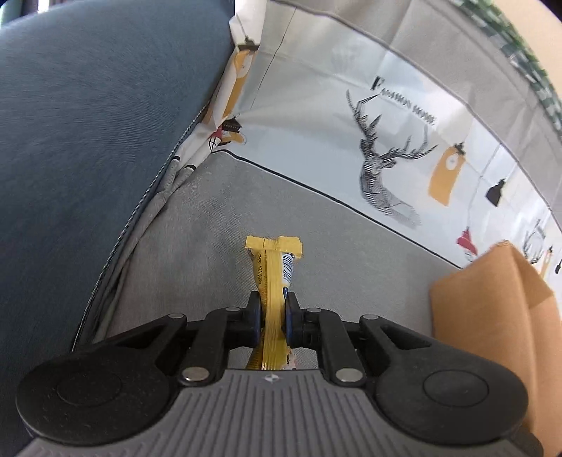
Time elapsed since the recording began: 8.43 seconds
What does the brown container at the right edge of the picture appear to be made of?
It appears to be made of cardboard.
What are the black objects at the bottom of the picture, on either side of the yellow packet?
They are the jaws of a gripper.
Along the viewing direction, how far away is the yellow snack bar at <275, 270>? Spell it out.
Six inches
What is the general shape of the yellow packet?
Long and narrow
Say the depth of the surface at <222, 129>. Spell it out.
Thirteen inches
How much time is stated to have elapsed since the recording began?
8.43 seconds
